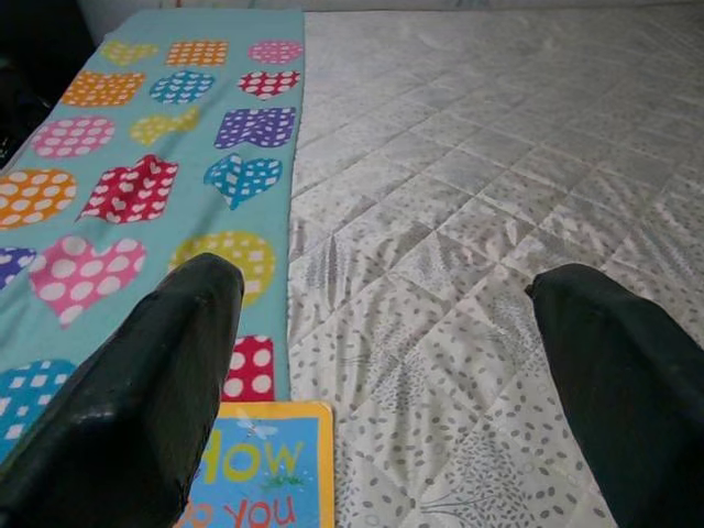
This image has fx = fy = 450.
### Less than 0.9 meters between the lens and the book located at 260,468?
yes

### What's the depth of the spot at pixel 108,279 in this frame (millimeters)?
I'd estimate 531 millimeters.

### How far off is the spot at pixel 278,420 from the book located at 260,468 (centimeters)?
~4.4 centimeters

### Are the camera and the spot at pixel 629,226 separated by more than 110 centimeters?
no

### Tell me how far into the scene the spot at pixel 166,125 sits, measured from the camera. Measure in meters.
The spot at pixel 166,125 sits about 0.781 meters away.

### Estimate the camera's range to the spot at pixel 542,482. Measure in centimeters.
About 37.9 centimeters.

